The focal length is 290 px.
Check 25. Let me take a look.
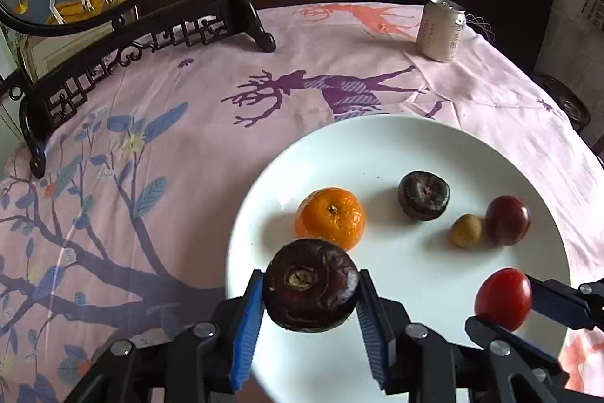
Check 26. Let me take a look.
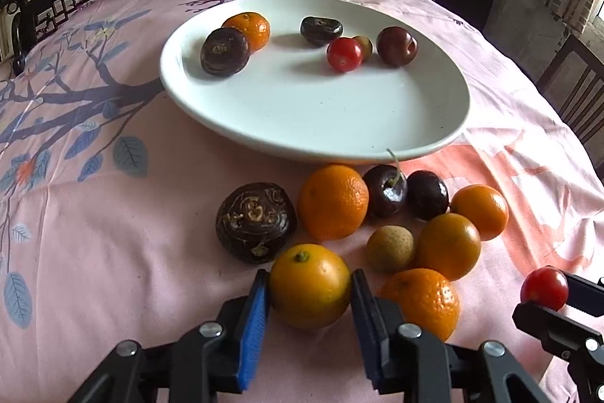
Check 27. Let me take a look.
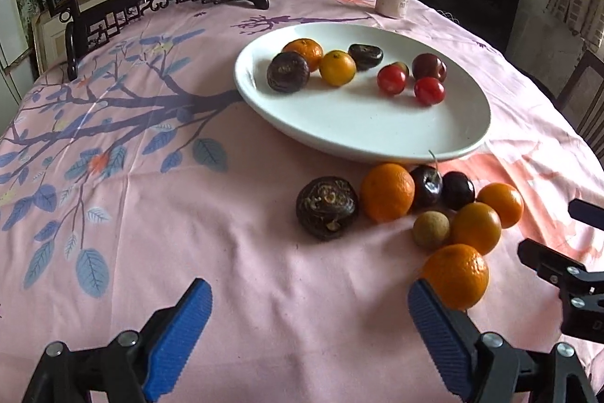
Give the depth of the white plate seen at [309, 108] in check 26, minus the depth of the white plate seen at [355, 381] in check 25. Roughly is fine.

48 mm.

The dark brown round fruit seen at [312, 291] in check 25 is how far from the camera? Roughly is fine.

About 105 mm.

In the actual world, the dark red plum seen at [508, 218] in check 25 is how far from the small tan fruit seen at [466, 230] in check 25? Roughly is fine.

About 36 mm.

